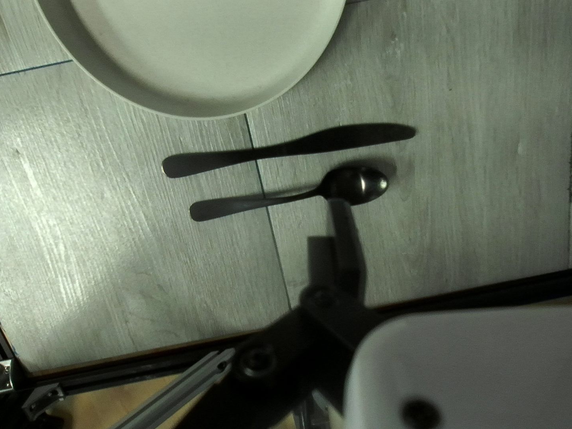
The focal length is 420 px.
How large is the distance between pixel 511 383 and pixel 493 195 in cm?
40.4

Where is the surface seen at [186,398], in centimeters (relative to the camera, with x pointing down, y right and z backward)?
(18.6, -10.0, -43.6)

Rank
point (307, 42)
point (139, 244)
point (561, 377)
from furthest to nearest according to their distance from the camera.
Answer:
point (139, 244), point (307, 42), point (561, 377)

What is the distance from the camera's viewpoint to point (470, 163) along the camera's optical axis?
0.418 m

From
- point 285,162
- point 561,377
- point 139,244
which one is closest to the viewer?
point 561,377

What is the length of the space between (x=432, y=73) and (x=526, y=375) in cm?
36.5

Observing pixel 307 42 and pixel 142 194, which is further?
pixel 142 194

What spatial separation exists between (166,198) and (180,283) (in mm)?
97

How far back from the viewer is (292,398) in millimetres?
105

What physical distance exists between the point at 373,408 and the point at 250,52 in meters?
0.355

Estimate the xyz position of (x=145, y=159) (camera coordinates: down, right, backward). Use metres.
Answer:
(-0.053, -0.134, -0.412)

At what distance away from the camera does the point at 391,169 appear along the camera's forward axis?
41.9 centimetres

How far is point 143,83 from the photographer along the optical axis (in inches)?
15.03

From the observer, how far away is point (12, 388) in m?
0.489

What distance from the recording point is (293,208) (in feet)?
1.418

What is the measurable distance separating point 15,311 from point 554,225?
0.582 meters

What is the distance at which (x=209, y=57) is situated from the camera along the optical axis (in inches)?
14.84

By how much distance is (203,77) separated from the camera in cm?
38.2

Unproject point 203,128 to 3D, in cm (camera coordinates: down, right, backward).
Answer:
(-8.1, -7.7, -40.2)

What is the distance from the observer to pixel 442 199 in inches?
16.96

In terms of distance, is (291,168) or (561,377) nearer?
(561,377)

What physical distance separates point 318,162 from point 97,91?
21.1 cm

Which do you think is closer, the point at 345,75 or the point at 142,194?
the point at 345,75
